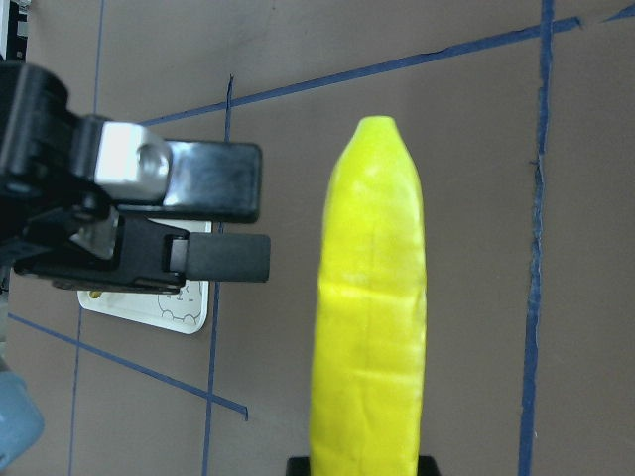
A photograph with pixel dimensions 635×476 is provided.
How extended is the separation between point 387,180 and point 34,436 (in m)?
0.194

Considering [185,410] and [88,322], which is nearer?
[185,410]

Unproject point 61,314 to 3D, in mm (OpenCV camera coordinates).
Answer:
(-518, 158, 921)

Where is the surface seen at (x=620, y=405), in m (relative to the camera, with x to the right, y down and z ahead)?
(0.216, 0.121, 0.327)

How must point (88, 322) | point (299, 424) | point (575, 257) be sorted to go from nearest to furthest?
point (575, 257)
point (299, 424)
point (88, 322)

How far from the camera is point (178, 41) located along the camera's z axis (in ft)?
2.334

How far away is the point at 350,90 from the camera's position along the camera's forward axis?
494 mm

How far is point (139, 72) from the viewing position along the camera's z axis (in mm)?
780

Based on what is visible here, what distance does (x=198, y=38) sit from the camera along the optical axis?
2.223 ft

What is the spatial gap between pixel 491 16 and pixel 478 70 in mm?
48

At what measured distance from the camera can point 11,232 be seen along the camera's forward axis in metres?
0.153

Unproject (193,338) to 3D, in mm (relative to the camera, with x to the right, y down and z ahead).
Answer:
(-175, 143, 643)

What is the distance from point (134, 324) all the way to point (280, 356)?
1.065ft

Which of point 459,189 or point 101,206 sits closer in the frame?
point 101,206

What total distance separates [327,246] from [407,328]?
1.23 inches

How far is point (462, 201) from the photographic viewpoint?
409mm

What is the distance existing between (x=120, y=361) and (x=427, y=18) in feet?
2.241

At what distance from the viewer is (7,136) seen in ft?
0.429

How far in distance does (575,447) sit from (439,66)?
340 mm

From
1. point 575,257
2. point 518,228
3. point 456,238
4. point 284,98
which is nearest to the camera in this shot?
point 575,257

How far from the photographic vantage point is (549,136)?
367mm

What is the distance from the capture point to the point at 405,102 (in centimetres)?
45.2

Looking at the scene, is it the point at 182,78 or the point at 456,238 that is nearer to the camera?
the point at 456,238
